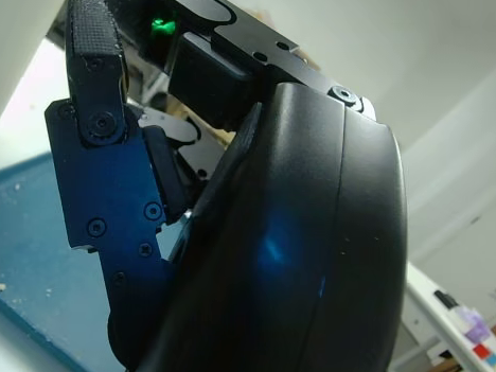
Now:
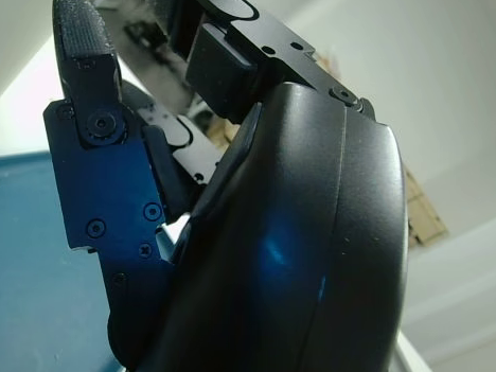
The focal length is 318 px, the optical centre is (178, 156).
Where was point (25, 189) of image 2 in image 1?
[44, 186]
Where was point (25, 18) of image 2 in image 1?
[20, 35]
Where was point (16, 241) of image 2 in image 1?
[54, 228]
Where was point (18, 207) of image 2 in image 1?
[44, 202]
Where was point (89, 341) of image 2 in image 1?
hidden
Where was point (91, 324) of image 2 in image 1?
hidden
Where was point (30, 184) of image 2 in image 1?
[45, 182]
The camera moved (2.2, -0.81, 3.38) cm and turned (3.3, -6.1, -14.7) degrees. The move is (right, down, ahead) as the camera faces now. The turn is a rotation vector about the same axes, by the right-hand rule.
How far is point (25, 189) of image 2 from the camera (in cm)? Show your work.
Same point in image 1: (44, 186)
Lens distortion: small
Corrected for the turn = (44, 186) rotated by (-3.3, 6.1, 14.7) degrees = (76, 173)
Parallax in x = 76 - 25 = 51 px
Pixels from centre = 76 - 178 = -102 px
Depth = (focal length · move right - pixels from centre · move ahead) / parallax = (318 · 2.2 - (-102) · 3.38) / 51 = (699.6 - (-344.76)) / 51 = 1044.36 / 51 = 20.5 cm
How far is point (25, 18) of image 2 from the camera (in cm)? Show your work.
Same point in image 1: (20, 35)
Lens distortion: small
Corrected for the turn = (20, 35) rotated by (-3.3, 6.1, 14.7) degrees = (94, 30)
Parallax in x = 94 - 25 = 69 px
Pixels from centre = 94 - 178 = -84 px
Depth = (focal length · move right - pixels from centre · move ahead) / parallax = (318 · 2.2 - (-84) · 3.38) / 69 = (699.6 - (-283.92)) / 69 = 983.52 / 69 = 14.3 cm
